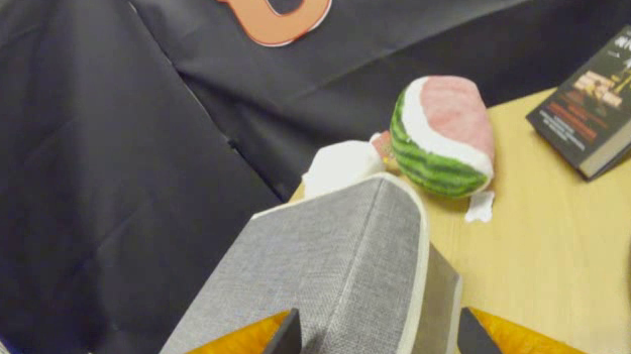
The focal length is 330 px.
What's the camera depth reading for the surface at (x=284, y=145) (meters)? Roughly is fine. Tell me briefly.
Answer: Estimated at 1.02 meters.
Let me check the distance from the surface at (x=431, y=310) to the surface at (x=284, y=145). [meters] Roughly is fine. Tell me briefly.
Answer: About 0.84 meters.
I want the one farther from the camera, the surface at (x=530, y=152) or the surface at (x=155, y=55). Answer in a sentence.
Answer: That would be the surface at (x=155, y=55).
Report the depth difference of the surface at (x=372, y=143) with respect to the surface at (x=610, y=320). [meters] Roughly is fine. Tell me briefly.
Answer: 0.40 meters behind.
